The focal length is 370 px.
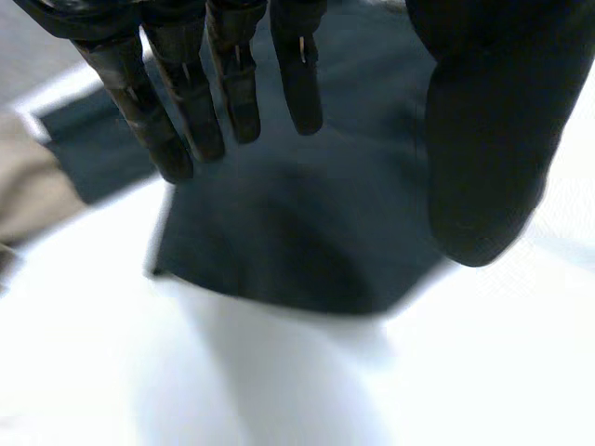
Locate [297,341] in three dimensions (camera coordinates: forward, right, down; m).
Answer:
(0.222, -0.001, 0.070)

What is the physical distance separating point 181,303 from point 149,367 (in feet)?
0.15

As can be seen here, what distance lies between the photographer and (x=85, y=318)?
26.0 centimetres

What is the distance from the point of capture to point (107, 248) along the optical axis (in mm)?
296

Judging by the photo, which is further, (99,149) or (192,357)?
(99,149)

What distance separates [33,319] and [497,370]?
30.8 cm

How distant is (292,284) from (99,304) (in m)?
0.14

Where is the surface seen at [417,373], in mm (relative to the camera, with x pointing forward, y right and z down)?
(197, 65, 80)

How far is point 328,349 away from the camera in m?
0.21

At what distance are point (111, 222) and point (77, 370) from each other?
125 mm

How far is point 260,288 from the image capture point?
0.25 meters

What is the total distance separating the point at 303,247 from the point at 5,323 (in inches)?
8.88

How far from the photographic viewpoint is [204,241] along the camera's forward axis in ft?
0.92

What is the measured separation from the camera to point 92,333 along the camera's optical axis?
0.25m

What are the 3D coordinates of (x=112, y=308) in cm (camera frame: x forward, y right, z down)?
(26.2, -13.4, 5.9)

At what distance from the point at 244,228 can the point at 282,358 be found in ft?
0.34

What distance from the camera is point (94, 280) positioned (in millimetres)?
280

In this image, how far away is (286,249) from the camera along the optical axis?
26.1 cm

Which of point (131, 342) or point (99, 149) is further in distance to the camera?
point (99, 149)

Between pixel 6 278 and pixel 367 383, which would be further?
pixel 6 278

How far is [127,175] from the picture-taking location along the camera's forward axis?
345 millimetres
